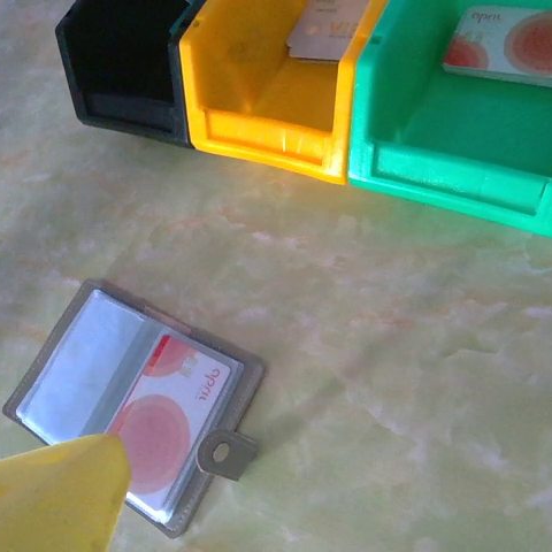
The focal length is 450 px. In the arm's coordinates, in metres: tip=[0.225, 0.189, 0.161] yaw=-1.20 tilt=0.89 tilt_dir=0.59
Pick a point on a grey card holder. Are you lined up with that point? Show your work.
Grey card holder: pixel (120, 368)
Going straight down, the gripper lands at: (428, 468)
Gap right in the picture ≈ -0.185 m
Gap up in the picture ≈ 0.062 m
Picture right, in the arm's axes = (cos(yaw), sin(yaw)) = (cos(-1.20), sin(-1.20)) = (0.362, -0.932)
Picture up, in the arm's axes = (-sin(yaw), cos(yaw)) = (0.932, 0.362)
Move = gap right × picture right + gap up × picture up = -0.185 × (0.362, -0.932) + 0.062 × (0.932, 0.362) = (-0.009, 0.195) m
Goal = tip + move = (0.225, 0.189) + (-0.009, 0.195) = (0.216, 0.384) m
Length of the move = √((-0.009)² + 0.195²) = 0.195 m
Lined up (within 0.02 m)? 0.195 ≥ 0.02, so no
